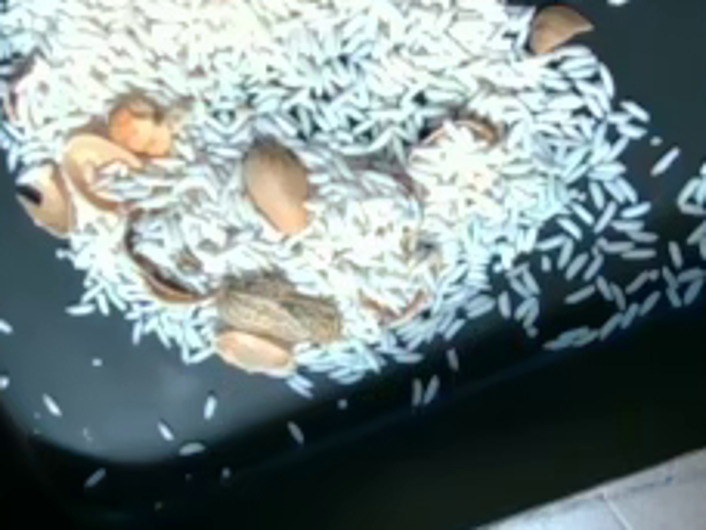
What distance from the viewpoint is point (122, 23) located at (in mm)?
203

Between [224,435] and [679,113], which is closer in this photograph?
[679,113]

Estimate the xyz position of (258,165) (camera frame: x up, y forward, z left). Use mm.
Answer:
(20, 212, 20)

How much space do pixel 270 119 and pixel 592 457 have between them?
95 mm

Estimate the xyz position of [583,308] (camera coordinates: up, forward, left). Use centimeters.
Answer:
(-1.0, 22.7, -5.1)

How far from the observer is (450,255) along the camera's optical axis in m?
0.221

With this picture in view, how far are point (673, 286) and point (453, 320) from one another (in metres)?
0.049

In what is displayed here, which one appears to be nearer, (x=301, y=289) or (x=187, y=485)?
(x=301, y=289)

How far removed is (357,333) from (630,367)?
0.061 m

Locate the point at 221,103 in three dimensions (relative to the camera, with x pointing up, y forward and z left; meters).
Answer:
(0.033, 0.208, 0.027)

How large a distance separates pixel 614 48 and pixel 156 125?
9.4 centimetres

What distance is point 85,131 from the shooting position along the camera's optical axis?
0.691 feet

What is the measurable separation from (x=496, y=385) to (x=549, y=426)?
17 millimetres

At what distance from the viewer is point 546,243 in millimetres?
222

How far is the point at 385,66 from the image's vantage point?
0.207 meters

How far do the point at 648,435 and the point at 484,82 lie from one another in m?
0.079

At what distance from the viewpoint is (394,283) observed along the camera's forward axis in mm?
222

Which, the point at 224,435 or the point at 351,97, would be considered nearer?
the point at 351,97

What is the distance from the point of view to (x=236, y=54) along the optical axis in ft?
0.673

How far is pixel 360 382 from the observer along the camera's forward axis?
9.15 inches

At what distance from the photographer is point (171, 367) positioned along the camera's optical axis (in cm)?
23.1
